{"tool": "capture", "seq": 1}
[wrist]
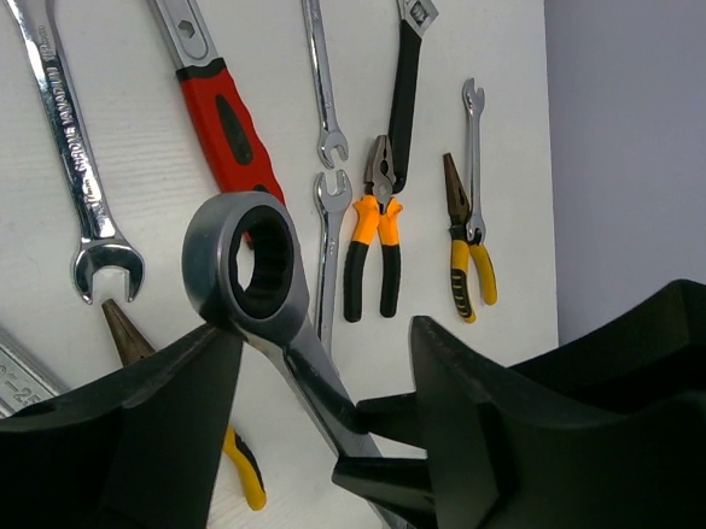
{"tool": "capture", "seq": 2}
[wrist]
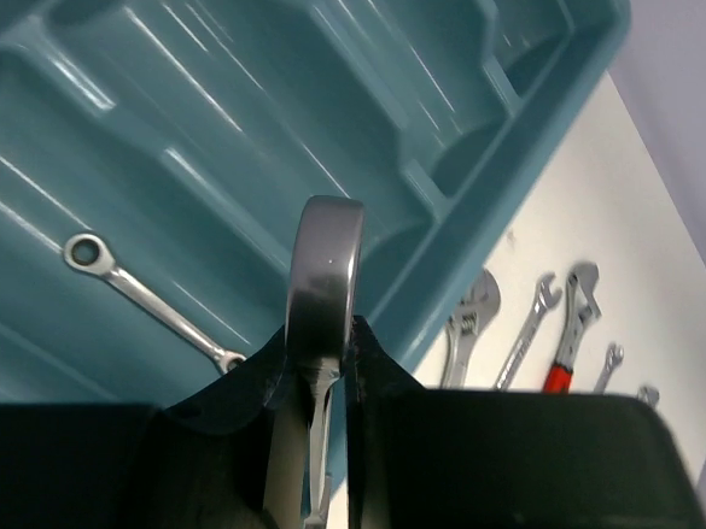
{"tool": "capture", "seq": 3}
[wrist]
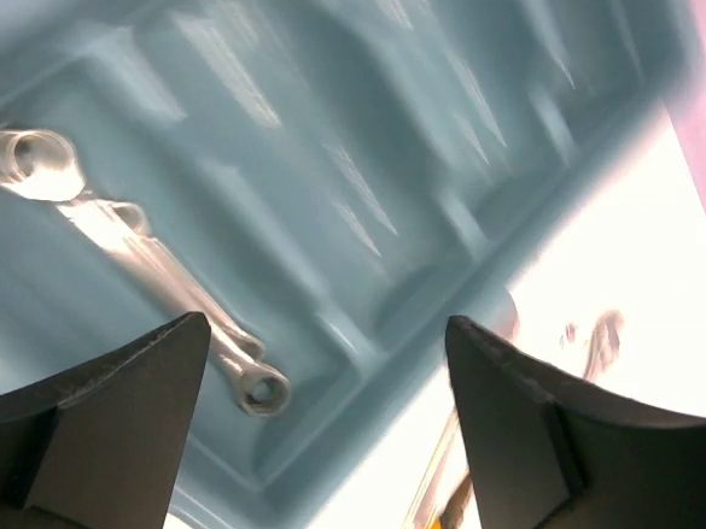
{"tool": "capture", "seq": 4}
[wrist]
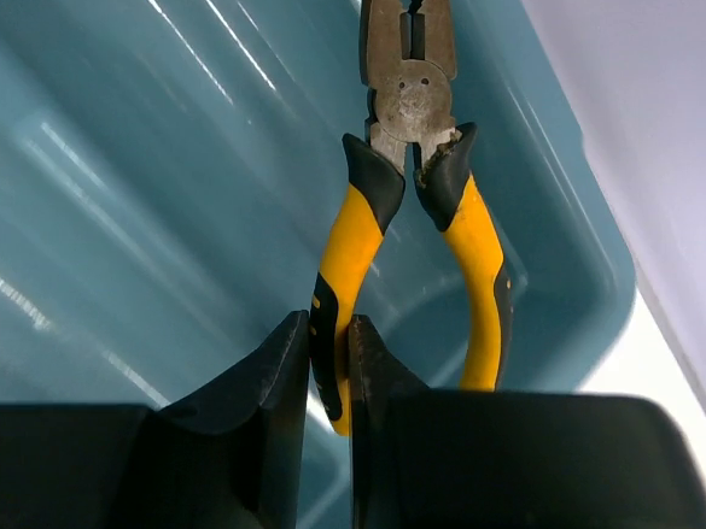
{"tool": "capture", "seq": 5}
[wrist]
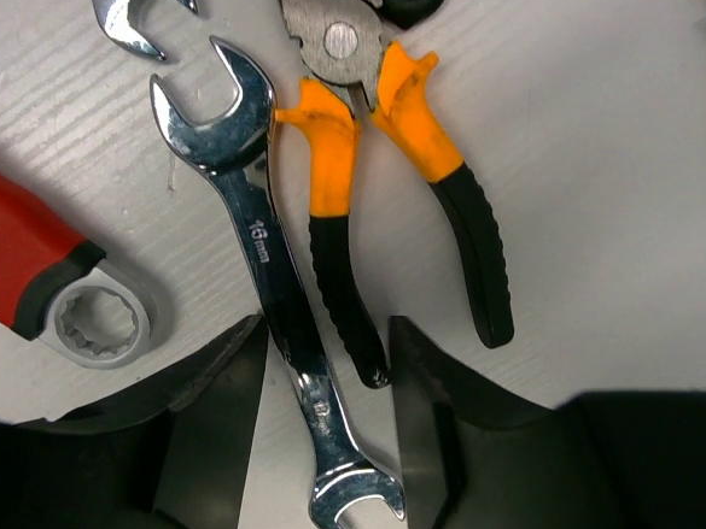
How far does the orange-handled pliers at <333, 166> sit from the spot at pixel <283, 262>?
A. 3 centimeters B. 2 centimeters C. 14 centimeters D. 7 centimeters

A. 3 centimeters

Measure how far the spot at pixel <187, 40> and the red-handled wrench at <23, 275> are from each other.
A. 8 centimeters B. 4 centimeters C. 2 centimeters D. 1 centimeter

A. 8 centimeters

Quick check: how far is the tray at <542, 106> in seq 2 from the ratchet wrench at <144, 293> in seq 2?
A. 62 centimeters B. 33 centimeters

B. 33 centimeters

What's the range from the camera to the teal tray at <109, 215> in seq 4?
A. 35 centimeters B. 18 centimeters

B. 18 centimeters

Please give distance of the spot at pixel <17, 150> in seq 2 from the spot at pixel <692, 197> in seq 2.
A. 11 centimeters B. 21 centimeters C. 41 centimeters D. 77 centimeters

D. 77 centimeters

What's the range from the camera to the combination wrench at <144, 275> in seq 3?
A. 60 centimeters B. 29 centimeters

B. 29 centimeters

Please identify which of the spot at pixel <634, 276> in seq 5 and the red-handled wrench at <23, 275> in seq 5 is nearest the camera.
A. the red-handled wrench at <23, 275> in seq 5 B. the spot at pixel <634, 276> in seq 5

A. the red-handled wrench at <23, 275> in seq 5

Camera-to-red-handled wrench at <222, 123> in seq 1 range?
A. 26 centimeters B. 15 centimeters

A. 26 centimeters

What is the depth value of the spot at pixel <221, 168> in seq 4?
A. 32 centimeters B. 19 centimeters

B. 19 centimeters

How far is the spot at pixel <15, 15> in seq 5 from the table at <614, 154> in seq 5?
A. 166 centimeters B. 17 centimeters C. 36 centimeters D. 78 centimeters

B. 17 centimeters

